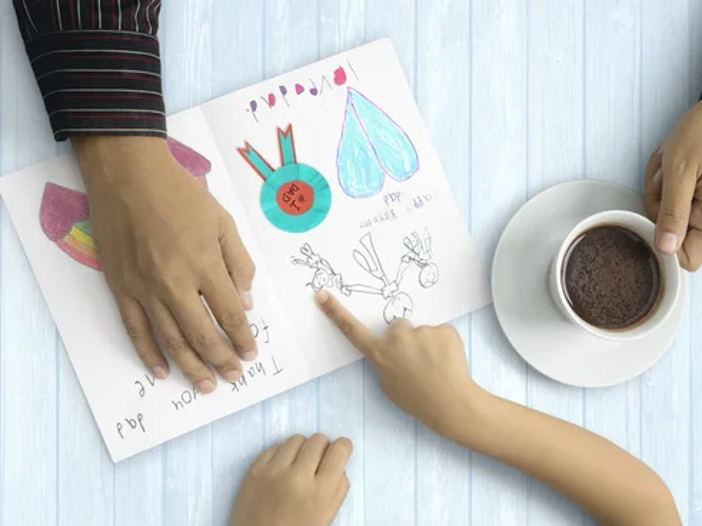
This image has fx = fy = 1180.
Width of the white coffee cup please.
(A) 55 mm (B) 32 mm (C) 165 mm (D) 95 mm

D

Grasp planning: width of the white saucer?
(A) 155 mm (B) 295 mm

A

